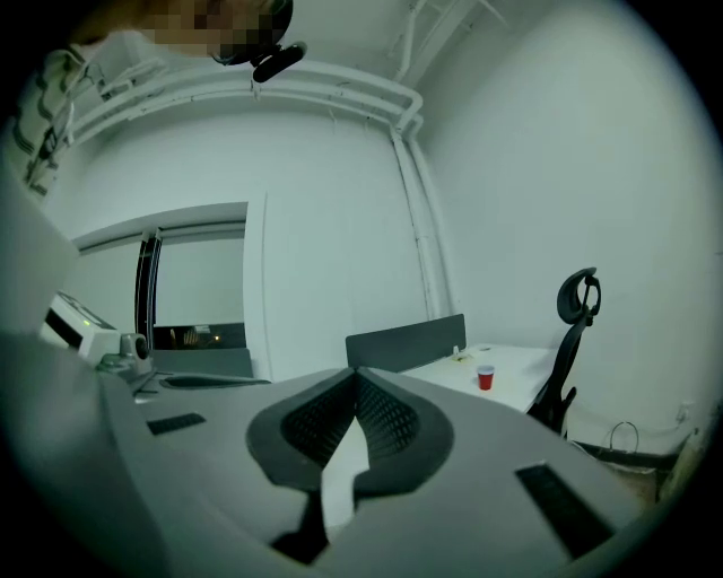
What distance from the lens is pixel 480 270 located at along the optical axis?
1048 mm

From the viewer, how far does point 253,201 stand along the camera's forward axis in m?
0.836

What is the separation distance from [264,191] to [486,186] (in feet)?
4.743

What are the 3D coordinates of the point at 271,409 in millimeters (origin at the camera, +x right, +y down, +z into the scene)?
(-34, 48, 53)

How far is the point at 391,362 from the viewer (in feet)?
2.762

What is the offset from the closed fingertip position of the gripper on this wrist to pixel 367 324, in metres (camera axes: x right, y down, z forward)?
(0.050, 0.167, 0.854)

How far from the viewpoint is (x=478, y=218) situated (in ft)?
3.356

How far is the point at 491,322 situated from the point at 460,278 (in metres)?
0.387

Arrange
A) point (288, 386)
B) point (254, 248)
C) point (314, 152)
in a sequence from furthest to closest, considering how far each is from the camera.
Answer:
point (314, 152), point (254, 248), point (288, 386)

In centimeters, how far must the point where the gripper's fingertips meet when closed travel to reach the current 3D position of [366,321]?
86.8

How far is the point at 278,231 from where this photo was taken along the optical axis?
872 mm

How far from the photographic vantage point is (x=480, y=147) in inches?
34.79

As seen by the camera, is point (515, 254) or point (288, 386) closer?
point (288, 386)

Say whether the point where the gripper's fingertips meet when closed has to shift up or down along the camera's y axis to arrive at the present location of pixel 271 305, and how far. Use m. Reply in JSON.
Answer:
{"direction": "down", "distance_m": 0.044}

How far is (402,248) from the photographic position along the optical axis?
1128 mm

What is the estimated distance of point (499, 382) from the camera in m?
0.543

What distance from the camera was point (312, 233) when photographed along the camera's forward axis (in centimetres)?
93.7

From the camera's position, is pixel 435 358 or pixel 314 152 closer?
pixel 435 358

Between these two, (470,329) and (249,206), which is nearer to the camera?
(249,206)

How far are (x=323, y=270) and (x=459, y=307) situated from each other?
95.1 cm

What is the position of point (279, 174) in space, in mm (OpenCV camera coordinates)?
(-517, -718, 924)

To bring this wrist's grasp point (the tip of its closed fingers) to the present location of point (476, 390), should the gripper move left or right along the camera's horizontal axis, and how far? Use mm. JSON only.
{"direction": "right", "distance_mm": 471}

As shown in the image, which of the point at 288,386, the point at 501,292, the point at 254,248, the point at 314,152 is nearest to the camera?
the point at 288,386

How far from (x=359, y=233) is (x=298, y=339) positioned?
71.0cm

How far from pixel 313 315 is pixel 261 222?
585 millimetres

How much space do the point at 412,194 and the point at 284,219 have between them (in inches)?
37.14

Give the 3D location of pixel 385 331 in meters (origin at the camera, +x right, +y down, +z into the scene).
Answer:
(0.131, 0.232, 0.853)
